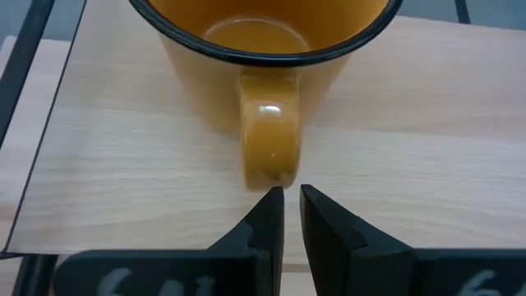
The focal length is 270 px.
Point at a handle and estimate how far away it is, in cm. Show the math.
Location: (271, 136)
Edge pixels: (240, 131), (299, 129)
Apparent span = sqrt((299 - 240)^2 + (131 - 129)^2) = 59 px
Real span: about 2.1 cm
Depth = focal length * real span / apparent span = 270 * 2.1 / 59 = 9.6 cm
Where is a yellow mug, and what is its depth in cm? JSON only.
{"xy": [242, 69], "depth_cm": 9.0}
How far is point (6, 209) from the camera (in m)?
0.160
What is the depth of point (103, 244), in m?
0.156
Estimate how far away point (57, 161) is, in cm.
16.9
